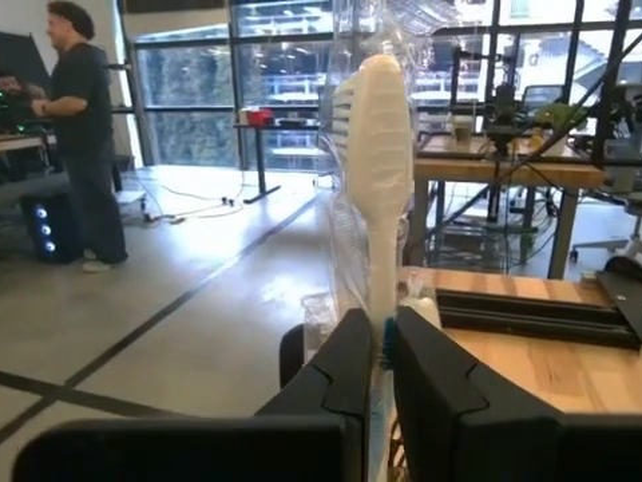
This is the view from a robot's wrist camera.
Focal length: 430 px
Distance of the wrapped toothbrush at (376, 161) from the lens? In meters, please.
around 0.096 m
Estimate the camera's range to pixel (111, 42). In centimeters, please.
around 482.4 cm
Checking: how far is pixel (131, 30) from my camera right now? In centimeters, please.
around 498.3 cm
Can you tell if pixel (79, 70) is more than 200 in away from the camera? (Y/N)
N
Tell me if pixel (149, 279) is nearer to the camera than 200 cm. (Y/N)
N
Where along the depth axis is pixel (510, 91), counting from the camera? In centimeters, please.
around 183.3 cm
